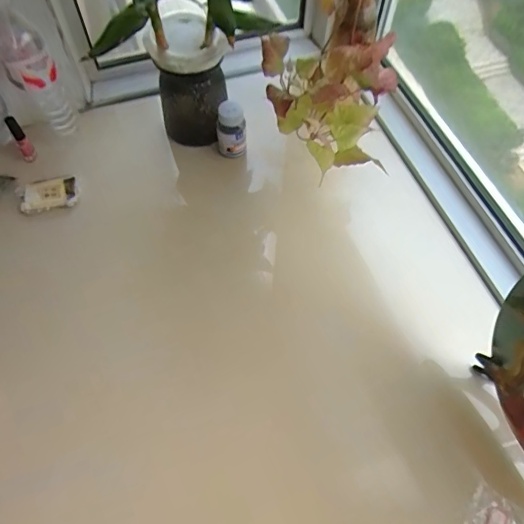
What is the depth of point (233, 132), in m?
0.65
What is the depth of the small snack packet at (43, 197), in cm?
64.4
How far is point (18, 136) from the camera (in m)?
0.66
